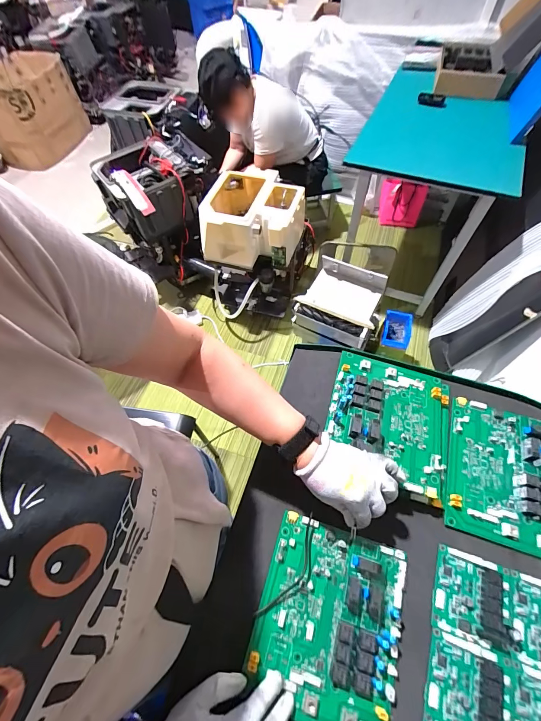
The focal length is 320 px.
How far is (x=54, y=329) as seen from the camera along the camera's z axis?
20.2 centimetres

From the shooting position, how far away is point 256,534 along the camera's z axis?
17.84 inches

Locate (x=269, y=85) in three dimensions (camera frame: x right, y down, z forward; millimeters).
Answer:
(-5, -1205, 1387)

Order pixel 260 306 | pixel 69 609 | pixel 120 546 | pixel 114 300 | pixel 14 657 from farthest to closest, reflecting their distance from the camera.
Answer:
1. pixel 260 306
2. pixel 114 300
3. pixel 120 546
4. pixel 69 609
5. pixel 14 657

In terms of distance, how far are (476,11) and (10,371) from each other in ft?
8.652

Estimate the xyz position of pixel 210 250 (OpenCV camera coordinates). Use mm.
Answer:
(-269, -495, 1420)

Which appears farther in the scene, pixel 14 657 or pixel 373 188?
pixel 373 188

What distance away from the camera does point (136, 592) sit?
25.5cm

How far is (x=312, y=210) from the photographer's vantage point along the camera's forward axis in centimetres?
202.0

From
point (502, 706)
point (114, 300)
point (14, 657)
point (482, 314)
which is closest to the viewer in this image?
point (14, 657)

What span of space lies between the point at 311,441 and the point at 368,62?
2136 mm

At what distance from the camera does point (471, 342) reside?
127.9cm

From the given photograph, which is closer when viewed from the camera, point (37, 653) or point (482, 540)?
point (37, 653)

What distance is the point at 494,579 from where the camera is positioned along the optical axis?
0.405m

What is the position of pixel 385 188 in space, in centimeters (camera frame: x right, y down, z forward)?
(65.1, -97.5, 179.2)

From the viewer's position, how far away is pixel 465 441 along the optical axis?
49.8cm

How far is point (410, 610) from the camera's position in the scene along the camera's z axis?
0.404 meters

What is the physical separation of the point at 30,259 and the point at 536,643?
63.8cm

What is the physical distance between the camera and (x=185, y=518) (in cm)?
35.0

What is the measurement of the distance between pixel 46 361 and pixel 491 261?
1.501 m

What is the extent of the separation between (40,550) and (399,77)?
6.558 ft

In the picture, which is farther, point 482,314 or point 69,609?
point 482,314

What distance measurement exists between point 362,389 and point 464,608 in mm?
302
